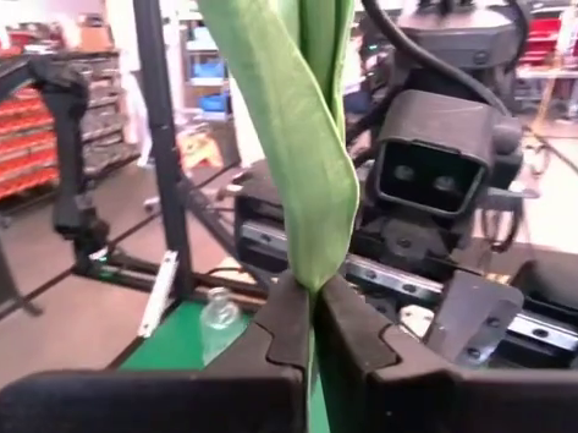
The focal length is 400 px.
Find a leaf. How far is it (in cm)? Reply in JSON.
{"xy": [307, 264], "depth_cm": 9.5}
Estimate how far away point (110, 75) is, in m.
3.973
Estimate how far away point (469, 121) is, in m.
0.167
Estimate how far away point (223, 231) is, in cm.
65.8
